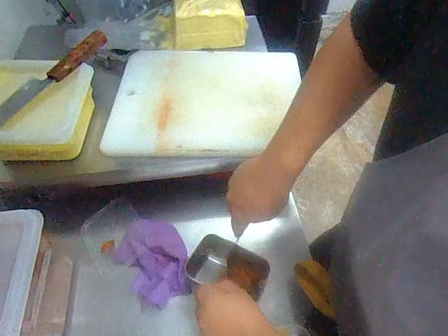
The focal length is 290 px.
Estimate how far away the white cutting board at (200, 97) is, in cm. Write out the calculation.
Endpoints: (114, 98), (293, 98)
Real size ≈ 37.8 cm
Size in pixels = 293 - 114 = 179 px
Depth = focal length · real size / size in pixels = 290 · 37.8 / 179 = 61.2 cm
